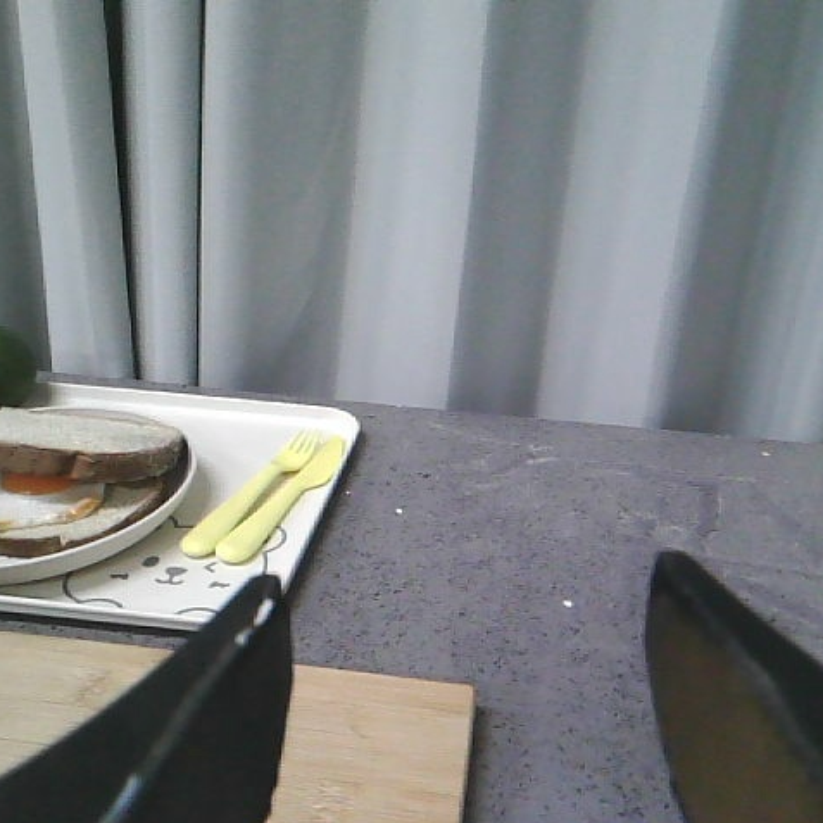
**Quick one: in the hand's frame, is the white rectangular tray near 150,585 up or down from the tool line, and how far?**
19.9 centimeters down.

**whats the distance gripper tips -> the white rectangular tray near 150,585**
41.2 centimeters.

